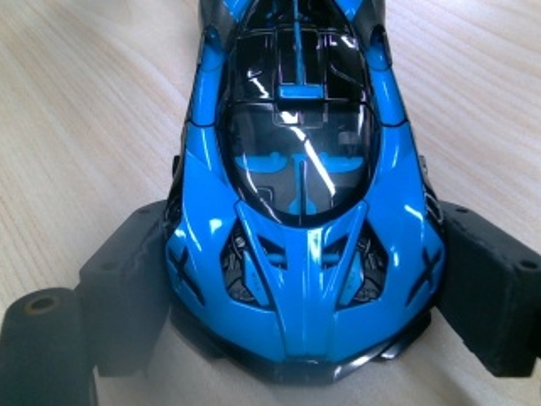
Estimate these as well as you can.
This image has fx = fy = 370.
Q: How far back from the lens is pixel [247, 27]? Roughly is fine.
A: 11 centimetres.
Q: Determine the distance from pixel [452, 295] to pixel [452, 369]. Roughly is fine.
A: 3 centimetres.
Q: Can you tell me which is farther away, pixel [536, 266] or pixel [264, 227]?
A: Pixel [264, 227].
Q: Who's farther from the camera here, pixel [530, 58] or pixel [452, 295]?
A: Pixel [530, 58].
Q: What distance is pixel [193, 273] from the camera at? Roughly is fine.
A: 8 centimetres.
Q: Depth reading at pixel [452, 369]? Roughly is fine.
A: 9 centimetres.
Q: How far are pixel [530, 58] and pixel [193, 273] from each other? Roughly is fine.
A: 16 centimetres.
